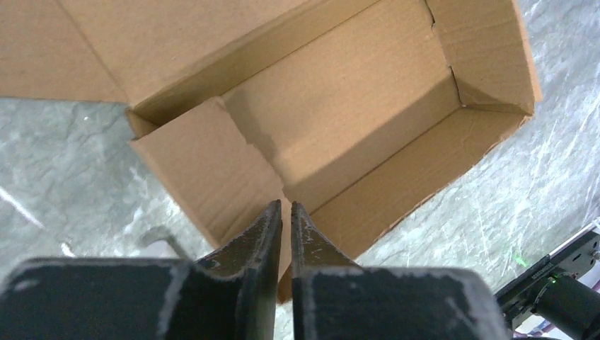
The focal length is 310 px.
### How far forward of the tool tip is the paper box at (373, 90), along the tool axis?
8.1 cm

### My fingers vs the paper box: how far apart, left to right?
right by 5.2 cm

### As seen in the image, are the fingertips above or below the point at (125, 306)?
above

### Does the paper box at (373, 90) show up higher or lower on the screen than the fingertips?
higher

